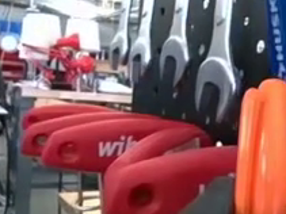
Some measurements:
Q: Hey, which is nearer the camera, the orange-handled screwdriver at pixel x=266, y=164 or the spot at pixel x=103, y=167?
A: orange-handled screwdriver at pixel x=266, y=164
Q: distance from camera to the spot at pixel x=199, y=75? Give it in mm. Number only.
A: 208
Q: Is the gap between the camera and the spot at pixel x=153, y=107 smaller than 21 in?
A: Yes.
